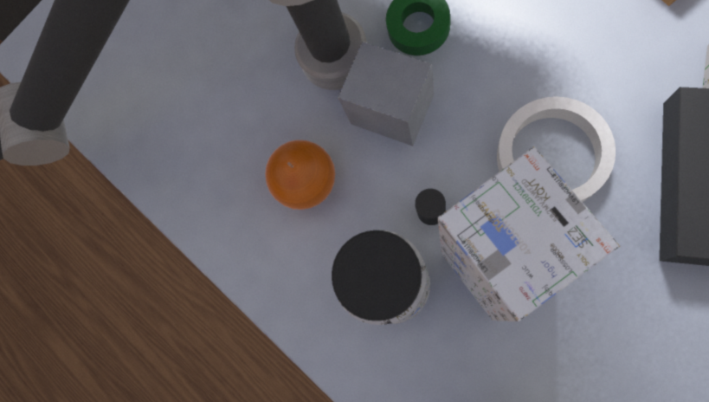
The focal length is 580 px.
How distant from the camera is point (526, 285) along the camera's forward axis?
1.050 ft

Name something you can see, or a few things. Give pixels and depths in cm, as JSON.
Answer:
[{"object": "box", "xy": [521, 238], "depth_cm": 32.5}, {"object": "jar", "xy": [380, 278], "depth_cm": 40.8}, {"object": "cylinder", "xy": [430, 205], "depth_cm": 49.9}]

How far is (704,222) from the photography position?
45.9 cm

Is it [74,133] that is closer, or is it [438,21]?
[438,21]

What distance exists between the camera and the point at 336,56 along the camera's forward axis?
536 millimetres

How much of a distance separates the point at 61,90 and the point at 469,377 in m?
0.411

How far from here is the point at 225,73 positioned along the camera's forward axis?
59.8 centimetres

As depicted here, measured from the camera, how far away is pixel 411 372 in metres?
0.510

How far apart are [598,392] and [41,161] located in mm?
536

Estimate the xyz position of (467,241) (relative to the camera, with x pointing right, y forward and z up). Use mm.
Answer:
(65, 330, -23)

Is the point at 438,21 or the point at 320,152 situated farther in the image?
the point at 438,21

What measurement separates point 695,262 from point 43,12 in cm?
70.6

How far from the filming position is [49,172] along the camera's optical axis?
1680 mm

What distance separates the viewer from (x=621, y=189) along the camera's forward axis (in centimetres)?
51.2

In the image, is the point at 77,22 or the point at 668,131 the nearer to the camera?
the point at 77,22

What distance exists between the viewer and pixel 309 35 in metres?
0.493

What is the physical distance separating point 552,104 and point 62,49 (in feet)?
1.309

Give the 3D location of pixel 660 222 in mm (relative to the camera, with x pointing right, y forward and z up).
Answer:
(267, 499, -18)
